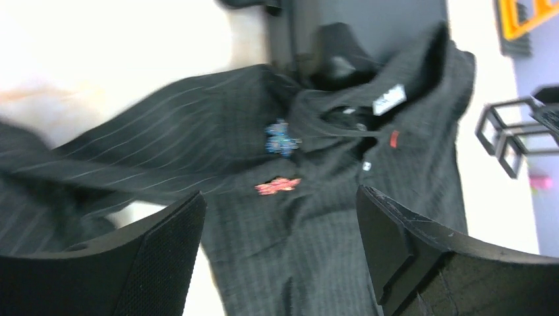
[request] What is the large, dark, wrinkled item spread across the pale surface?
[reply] It is a piece of dark fabric that appears to be a garment.
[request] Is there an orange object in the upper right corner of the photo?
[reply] Yes, an orange object is partly visible in the upper right corner.
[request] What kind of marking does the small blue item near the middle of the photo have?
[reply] It has a mottled marking of lighter and darker blue.
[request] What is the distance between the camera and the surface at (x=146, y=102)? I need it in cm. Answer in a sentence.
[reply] Looking through the camera, the surface at (x=146, y=102) is about 24.3cm away.
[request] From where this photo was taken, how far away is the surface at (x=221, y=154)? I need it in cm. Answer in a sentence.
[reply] The surface at (x=221, y=154) has a depth from the camera of 28.0cm.
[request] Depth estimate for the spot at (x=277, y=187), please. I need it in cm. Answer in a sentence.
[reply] The image puts the spot at (x=277, y=187) at a depth of 29.5cm.
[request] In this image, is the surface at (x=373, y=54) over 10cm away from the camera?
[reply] Yep.
